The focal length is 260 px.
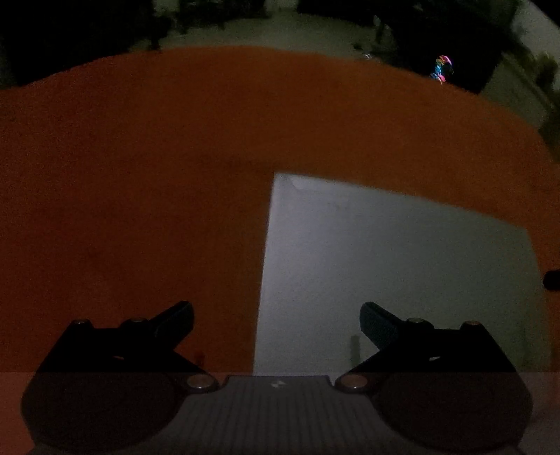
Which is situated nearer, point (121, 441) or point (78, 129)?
point (121, 441)

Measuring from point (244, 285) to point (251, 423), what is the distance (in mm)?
217

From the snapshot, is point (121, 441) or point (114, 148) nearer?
point (121, 441)

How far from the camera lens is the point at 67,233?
0.848 ft

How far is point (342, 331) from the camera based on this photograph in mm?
238

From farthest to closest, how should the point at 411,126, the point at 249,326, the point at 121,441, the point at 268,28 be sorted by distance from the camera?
the point at 268,28 → the point at 411,126 → the point at 249,326 → the point at 121,441

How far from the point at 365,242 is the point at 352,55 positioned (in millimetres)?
2108

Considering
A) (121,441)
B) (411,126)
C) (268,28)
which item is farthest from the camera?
(268,28)

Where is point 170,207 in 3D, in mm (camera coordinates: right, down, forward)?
(-132, -49, 288)

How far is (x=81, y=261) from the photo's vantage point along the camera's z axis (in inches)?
9.75

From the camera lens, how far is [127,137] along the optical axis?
32.9cm

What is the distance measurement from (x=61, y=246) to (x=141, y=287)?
14.5cm

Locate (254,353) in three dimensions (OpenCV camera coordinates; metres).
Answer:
(-0.026, 0.098, 0.232)

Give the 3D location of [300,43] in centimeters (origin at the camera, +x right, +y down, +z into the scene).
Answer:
(13.6, -164.7, 164.1)

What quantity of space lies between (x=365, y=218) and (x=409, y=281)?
88 millimetres

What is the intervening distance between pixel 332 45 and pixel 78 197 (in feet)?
7.454

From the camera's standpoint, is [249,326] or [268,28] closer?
[249,326]

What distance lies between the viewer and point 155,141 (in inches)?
12.93

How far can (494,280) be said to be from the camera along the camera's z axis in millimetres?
272

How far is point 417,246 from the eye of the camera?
278mm

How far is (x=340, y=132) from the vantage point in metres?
0.371

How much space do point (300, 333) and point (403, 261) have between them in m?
0.136

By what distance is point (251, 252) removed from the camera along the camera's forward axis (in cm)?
27.6
